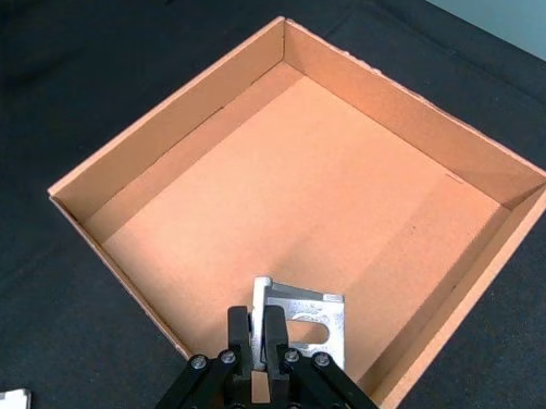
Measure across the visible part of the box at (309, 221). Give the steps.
True size ≈ 19.9 cm
Opposite edges: (157, 106), (453, 330)
Size in the image = √((453 − 157)² + (330 − 106)²) = 371 px
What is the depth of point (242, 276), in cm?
25.0
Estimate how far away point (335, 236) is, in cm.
25.9
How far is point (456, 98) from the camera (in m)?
0.308
